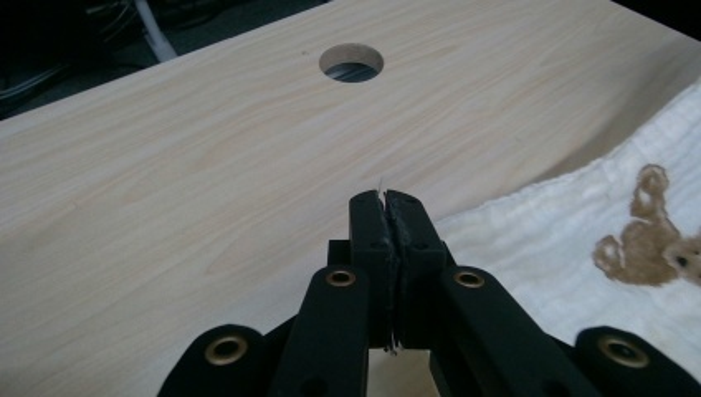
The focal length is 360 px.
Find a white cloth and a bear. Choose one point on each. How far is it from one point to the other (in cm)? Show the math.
White cloth: at (526, 237), depth ≈ 18.1 cm
Bear: at (653, 257), depth ≈ 18.3 cm
Difference across the image ≈ 6.8 cm
Depth difference = 18.3 − 18.1 = 0.2 cm
Straight-line distance = √(difference across the image² + depth difference²) = √(6.8² + 0.2²) = 6.8 cm
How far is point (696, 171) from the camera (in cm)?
19.9
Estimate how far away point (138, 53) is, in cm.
136.6
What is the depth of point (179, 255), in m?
0.186
